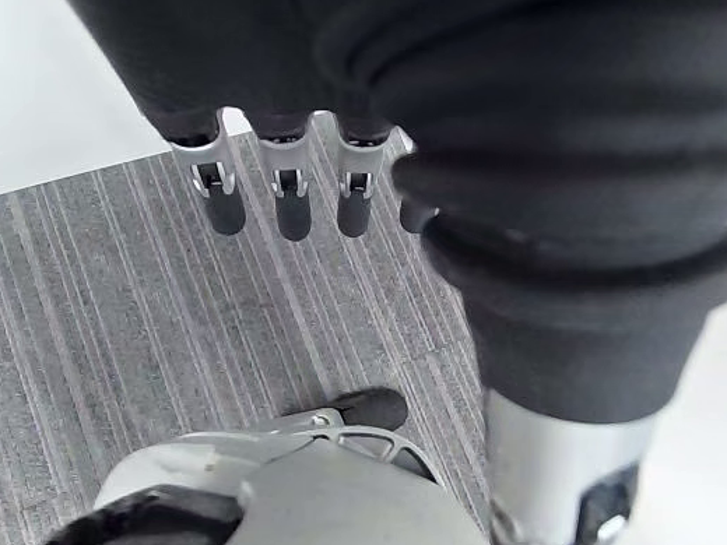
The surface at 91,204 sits 56.6 cm from the camera.
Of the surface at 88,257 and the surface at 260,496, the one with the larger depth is the surface at 88,257.
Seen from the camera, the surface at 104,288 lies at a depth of 55.5 cm.
